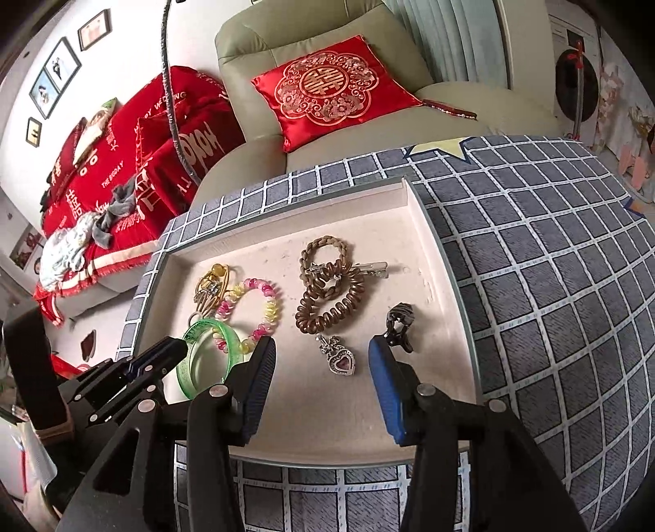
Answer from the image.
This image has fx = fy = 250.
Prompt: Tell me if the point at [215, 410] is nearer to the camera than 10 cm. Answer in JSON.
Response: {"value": true}

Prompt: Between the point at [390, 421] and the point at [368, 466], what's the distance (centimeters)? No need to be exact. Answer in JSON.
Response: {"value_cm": 5}

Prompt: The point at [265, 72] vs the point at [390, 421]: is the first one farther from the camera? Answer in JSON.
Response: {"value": true}

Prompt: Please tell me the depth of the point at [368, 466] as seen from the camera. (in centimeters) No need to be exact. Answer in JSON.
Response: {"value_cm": 10}

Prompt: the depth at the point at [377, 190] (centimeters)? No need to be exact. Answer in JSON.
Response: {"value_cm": 21}

